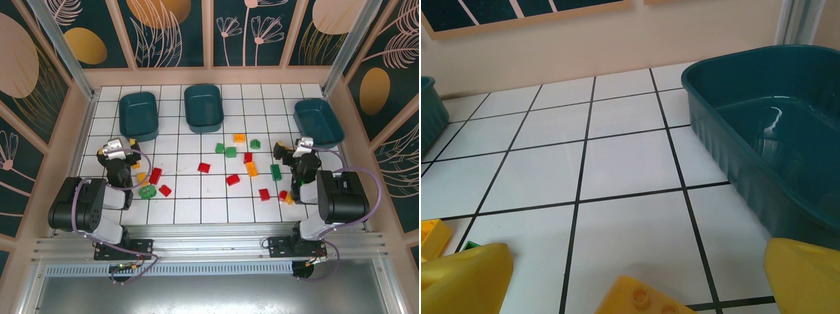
After a 4.1 centimeters push forward along its pointing axis, is the end effector still shy of the yellow-orange brick @ 644,297? Reply YES or NO.

NO

does the gripper's pointing line pass within 3 centimeters of the yellow-orange brick @ 644,297
Reply YES or NO.

NO

